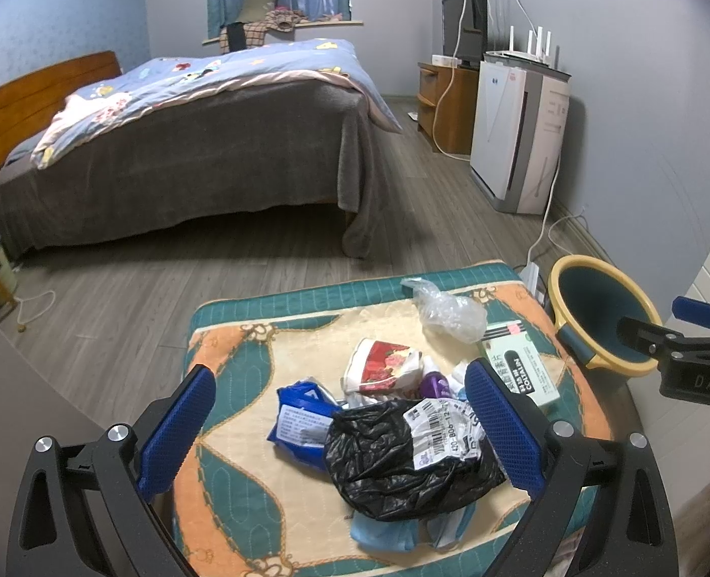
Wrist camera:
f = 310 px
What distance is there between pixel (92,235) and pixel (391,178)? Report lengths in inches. My estimate is 50.7 inches.
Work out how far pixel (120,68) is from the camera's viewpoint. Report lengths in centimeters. Approximately 171.2 centimeters.
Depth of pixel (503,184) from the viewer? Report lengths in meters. The depth is 1.036 meters.
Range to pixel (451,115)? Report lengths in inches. Maybe 55.4 inches.
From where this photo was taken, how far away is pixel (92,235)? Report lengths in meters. I'd say 0.879 meters.
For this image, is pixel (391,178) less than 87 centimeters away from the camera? No.
